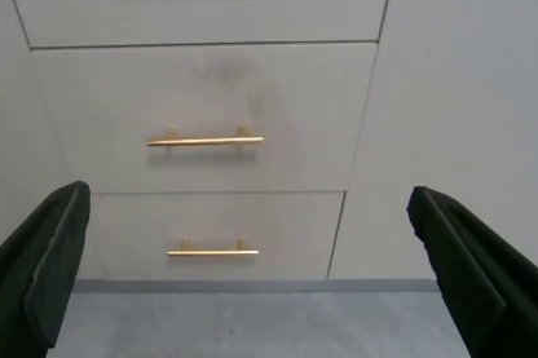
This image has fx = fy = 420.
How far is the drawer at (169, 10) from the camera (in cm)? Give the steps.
Physical size ≈ 37.3 cm
Endpoints: (20, 10), (382, 10)
Apparent size = 382 - 20 = 362 px
Depth = focal length * physical size / apparent size = 420 * 37.3 / 362 = 43.3 cm
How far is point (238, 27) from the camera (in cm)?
44.5
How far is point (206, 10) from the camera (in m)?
0.434
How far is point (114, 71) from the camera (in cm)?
48.2
